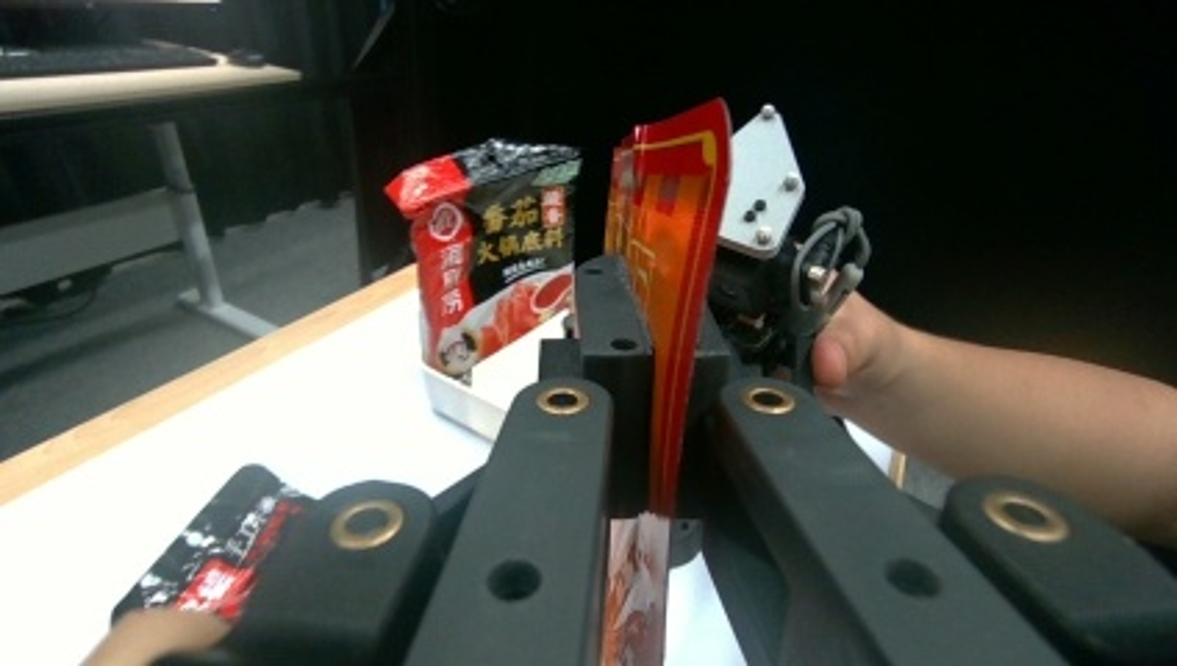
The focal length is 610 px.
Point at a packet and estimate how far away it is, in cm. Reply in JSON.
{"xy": [484, 198], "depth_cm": 43.7}
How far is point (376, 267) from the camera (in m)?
1.68
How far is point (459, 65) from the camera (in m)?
1.29
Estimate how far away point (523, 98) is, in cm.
120.2
